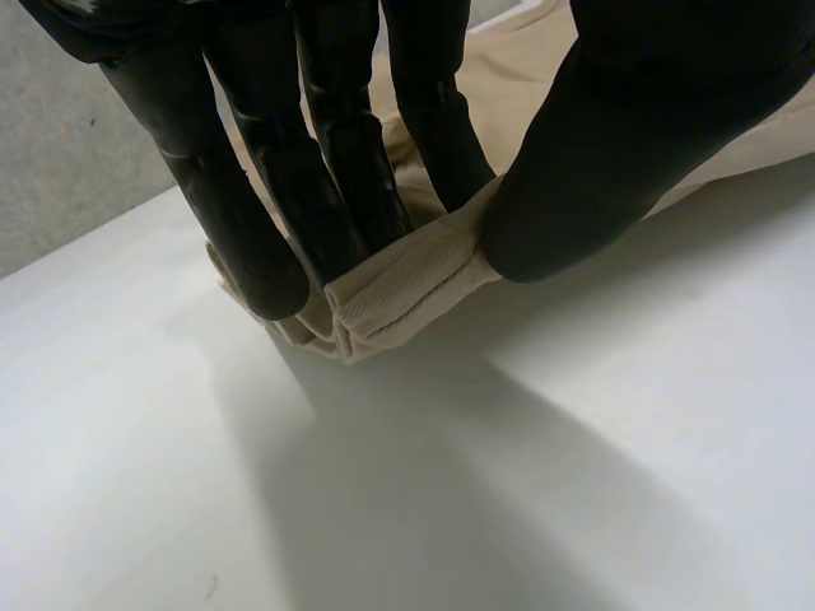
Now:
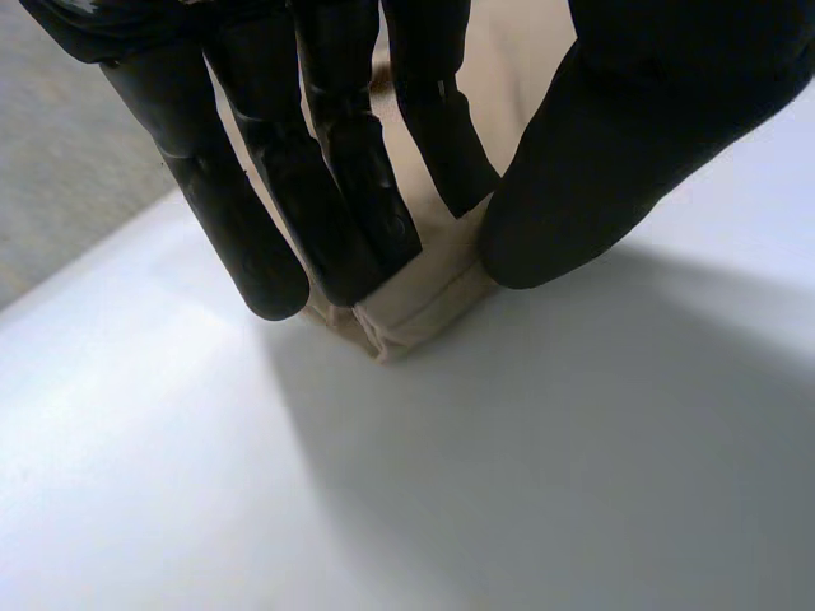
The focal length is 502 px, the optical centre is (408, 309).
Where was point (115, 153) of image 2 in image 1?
[32, 192]
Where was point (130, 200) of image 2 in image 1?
[44, 237]
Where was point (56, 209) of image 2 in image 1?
out of view
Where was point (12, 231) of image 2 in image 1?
out of view
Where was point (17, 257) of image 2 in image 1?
out of view
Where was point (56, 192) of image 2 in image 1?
out of view
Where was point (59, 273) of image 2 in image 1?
out of view
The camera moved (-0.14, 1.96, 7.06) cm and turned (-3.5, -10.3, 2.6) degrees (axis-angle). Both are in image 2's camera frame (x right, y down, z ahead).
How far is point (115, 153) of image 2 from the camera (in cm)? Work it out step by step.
Match in image 1: (32, 192)
Lens distortion: small
Corrected for the turn = (32, 192) rotated by (3.5, 10.3, -2.6) degrees = (148, 187)
Shift in y = 187 - 153 = 34 px
Pixels from centre = 187 - 309 = -122 px
Depth = (focal length × move down - pixels from centre × move ahead) / shift = (502 × 1.96 - (-122) × 7.06) / 34 = (983.92 - (-861.32)) / 34 = 1845.24 / 34 = 54.3 cm
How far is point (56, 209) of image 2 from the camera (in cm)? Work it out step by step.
Match in image 1: out of view, so can't triangulate
Depth ≈ 53.5 cm
